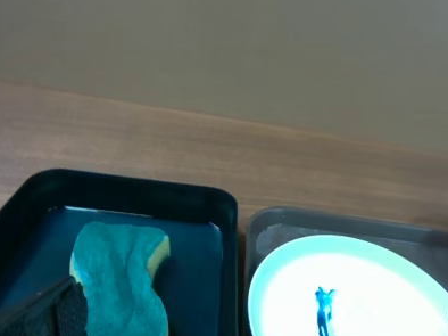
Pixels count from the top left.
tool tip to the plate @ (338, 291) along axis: 175 mm
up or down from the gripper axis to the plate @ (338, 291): down
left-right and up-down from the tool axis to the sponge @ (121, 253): 112 mm to the left, 112 mm down
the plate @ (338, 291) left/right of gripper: right
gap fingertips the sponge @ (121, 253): 219 mm
